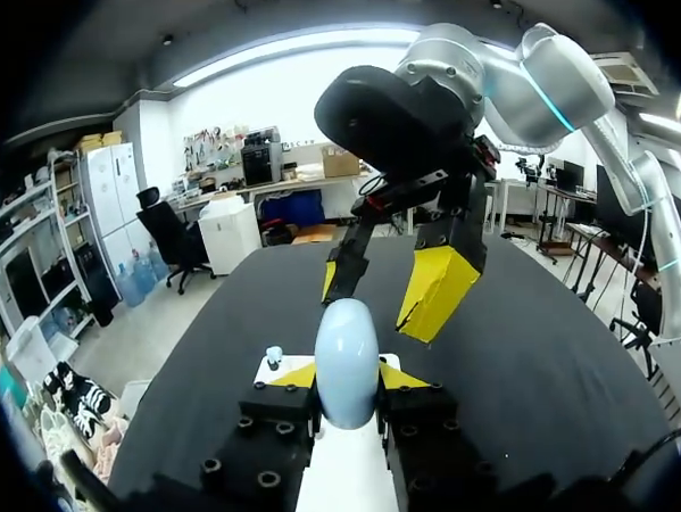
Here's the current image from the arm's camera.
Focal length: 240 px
Q: Need depth of the pale blue earbud case at (348, 363) from the camera.
A: 7.4cm
Q: What's the camera's distance to the spot at (258, 403)?
A: 6.3cm
Q: Find the depth of the spot at (530, 313).
A: 27.4cm
Q: how far away is the spot at (504, 346) from the camera in this shot
A: 23.3cm
Q: From this vantage point, how far off is the spot at (243, 215)?
A: 203.2cm
Q: Estimate how far from the lens the spot at (276, 125) is.
A: 264.7cm
Q: What is the depth value of the spot at (245, 96)?
A: 248.9cm
